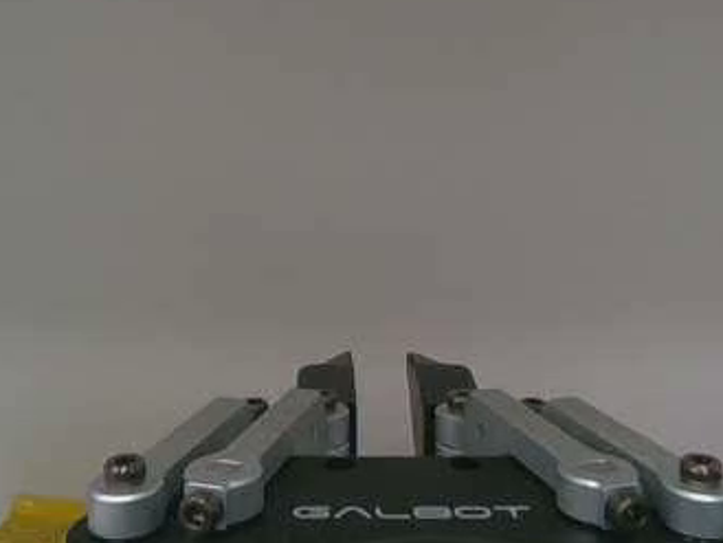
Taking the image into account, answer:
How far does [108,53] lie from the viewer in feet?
1.044

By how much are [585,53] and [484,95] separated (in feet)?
0.140

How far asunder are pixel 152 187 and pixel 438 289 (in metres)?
0.123

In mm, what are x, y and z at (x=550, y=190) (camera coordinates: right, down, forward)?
(76, -33, 348)

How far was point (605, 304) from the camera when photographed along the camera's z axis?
365 millimetres

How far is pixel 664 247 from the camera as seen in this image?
0.359 metres

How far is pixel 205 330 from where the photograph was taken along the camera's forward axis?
35.6 cm

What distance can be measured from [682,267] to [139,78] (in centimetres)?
23.4

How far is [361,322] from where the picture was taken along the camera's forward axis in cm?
36.0

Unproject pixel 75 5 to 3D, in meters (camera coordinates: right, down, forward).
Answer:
(-0.108, -0.100, 0.312)

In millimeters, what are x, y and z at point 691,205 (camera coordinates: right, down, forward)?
(135, -27, 355)

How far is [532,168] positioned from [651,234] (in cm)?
5.8

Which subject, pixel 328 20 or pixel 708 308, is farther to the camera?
pixel 708 308

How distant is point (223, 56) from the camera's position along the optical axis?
12.69 inches

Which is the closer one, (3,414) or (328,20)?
(328,20)

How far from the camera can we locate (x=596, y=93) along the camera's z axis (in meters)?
0.337

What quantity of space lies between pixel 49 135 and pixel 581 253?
21.8 centimetres

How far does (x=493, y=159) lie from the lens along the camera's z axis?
1.125 ft

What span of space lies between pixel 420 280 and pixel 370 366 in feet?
0.138

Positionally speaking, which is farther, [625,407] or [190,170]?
[625,407]

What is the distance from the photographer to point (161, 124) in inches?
12.92
